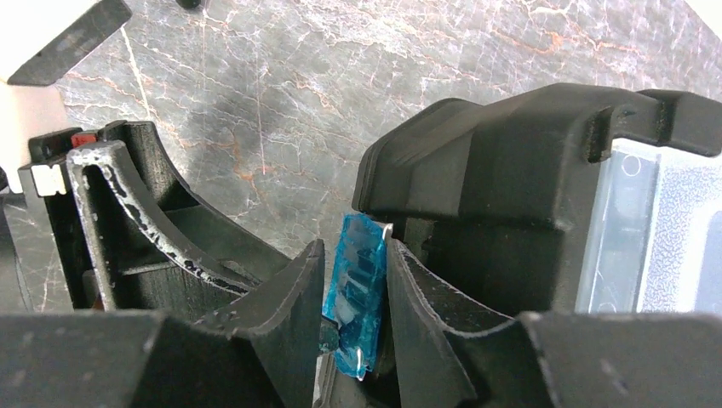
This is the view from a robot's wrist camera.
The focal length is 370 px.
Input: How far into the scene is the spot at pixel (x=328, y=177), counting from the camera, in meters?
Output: About 0.293 meters
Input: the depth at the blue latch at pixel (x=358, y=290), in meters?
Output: About 0.164 meters
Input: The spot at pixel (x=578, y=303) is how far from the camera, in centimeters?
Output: About 10.8 centimeters
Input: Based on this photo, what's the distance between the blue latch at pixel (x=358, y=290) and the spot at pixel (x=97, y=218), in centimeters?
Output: About 10.2 centimeters
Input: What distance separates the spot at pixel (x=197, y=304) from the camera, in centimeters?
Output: About 12.8 centimeters
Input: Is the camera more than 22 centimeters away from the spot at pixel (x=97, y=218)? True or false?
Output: False
